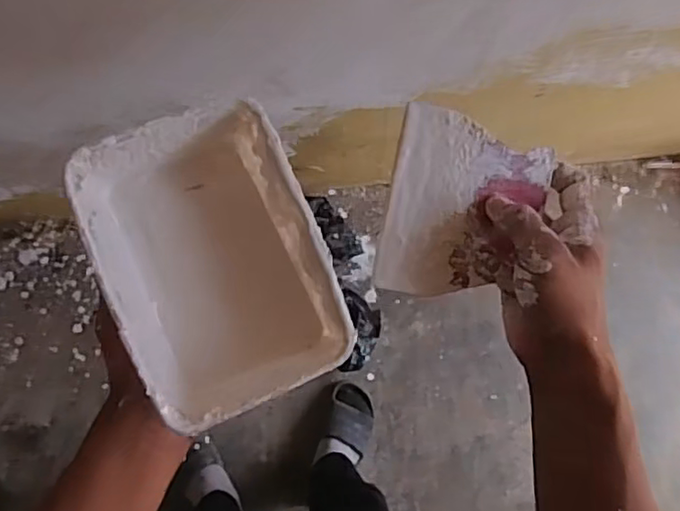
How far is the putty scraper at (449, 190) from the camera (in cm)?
40.5
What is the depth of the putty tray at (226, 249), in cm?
38.0
